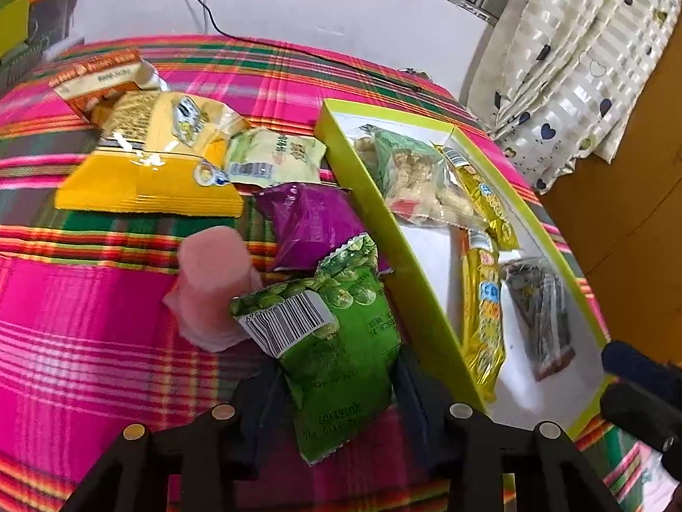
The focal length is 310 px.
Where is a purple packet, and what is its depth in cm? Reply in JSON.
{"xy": [314, 218], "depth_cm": 14.0}
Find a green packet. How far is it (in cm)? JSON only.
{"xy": [330, 328], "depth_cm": 10.2}
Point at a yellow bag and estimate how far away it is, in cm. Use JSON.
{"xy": [158, 157], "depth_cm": 12.1}
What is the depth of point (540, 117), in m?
0.617
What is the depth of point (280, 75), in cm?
31.2
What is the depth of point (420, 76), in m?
0.593
